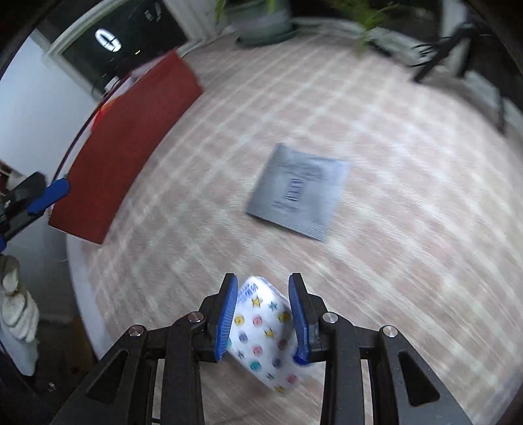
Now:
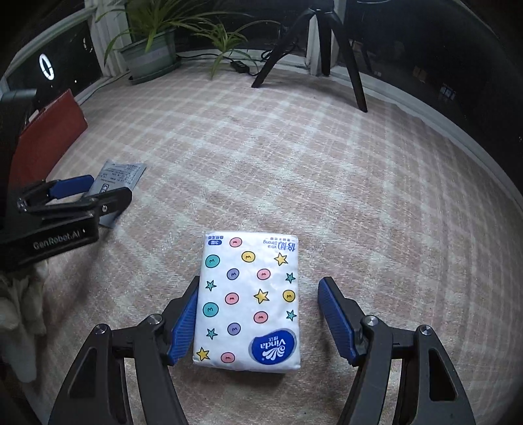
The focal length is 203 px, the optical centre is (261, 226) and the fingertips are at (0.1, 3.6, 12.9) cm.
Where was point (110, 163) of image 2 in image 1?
[288, 149]
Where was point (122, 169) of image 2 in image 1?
[317, 163]
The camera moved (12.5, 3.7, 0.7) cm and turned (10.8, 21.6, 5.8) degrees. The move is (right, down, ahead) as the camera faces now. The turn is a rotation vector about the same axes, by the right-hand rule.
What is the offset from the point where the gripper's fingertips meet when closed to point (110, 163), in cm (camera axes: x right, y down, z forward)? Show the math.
In image 1: (288, 149)
Lens distortion: too large to triangulate
Depth by eye ~ 17.3 cm
Right of the camera ~ -17.0 cm
Down from the camera ~ -7.1 cm
From the fingertips = (right, down, depth) - fingertips = (-17.0, -7.1, 17.3) - (0.1, 3.6, 12.9) = (-17.1, -10.7, 4.4) cm
Is that point where the fingertips would close? no
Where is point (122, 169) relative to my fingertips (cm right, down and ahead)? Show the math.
In image 1: (317, 163)
Lens distortion: too large to triangulate
Depth by eye ~ 16.9 cm
Right of the camera ~ -14.5 cm
Down from the camera ~ -6.0 cm
From the fingertips = (right, down, depth) - fingertips = (-14.5, -6.0, 16.9) - (0.1, 3.6, 12.9) = (-14.6, -9.6, 4.0) cm
Is that point where the fingertips would close? no
